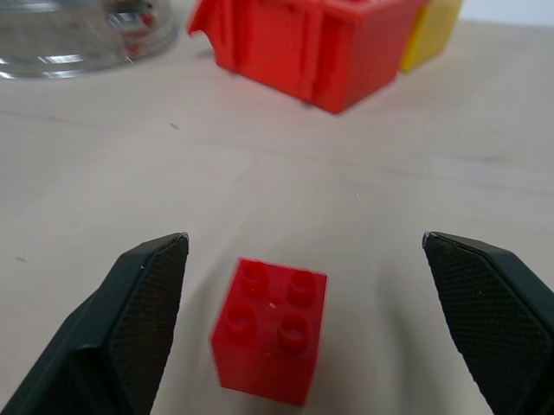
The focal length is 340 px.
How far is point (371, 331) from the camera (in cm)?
12.4
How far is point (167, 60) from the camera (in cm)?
31.6
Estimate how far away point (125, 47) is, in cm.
31.6
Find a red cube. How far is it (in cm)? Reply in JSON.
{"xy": [269, 330], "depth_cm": 9.8}
